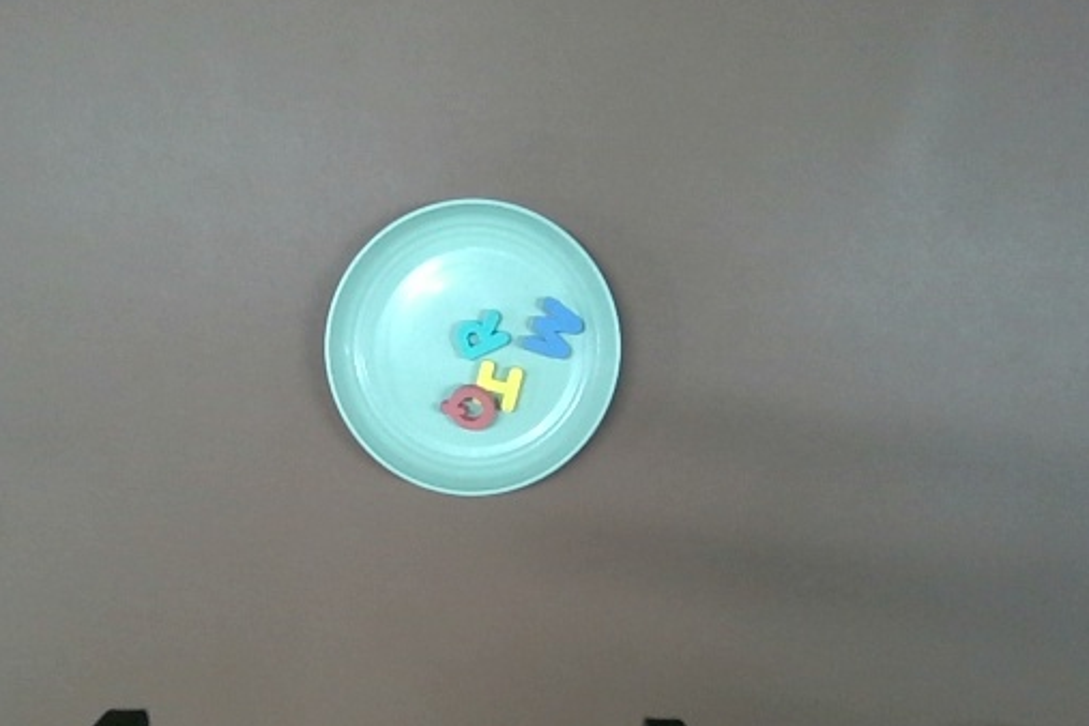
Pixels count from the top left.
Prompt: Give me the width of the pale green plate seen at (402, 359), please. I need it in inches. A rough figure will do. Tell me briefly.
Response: Something like 8 inches.

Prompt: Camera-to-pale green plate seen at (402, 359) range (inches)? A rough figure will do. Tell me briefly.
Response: Looks like 23 inches.

